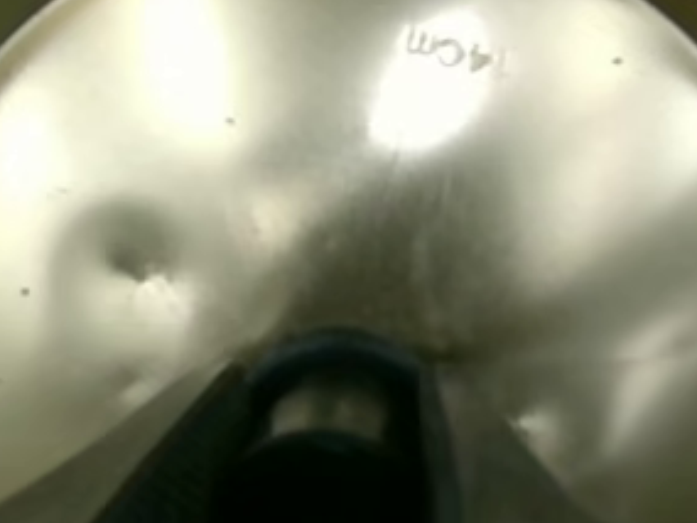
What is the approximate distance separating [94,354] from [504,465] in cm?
8.0

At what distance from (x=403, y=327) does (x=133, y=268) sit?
4.2 cm

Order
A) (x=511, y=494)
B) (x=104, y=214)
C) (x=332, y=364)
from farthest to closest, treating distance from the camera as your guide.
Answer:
(x=104, y=214)
(x=332, y=364)
(x=511, y=494)

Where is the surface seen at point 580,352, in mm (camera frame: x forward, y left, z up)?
(145, -35, -14)

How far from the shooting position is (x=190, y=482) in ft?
0.343

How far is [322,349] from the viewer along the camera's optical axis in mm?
131

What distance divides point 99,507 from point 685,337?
0.093 metres

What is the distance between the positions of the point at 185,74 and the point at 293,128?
1.8cm

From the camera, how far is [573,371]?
146mm

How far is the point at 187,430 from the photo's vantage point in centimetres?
10.7

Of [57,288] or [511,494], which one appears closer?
[511,494]

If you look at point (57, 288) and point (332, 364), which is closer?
point (332, 364)

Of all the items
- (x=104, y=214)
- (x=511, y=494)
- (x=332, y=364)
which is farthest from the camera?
(x=104, y=214)

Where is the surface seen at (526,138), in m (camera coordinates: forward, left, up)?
(0.142, -0.027, 0.019)

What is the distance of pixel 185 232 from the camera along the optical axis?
5.85 inches

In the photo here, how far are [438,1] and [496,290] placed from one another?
0.147ft

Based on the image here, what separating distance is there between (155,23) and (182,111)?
0.046 feet

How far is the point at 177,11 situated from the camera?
144 millimetres

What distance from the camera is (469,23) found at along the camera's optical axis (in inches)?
5.56

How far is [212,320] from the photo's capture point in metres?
0.150

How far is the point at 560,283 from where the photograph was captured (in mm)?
144

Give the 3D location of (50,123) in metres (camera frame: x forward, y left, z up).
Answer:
(0.149, 0.045, 0.021)
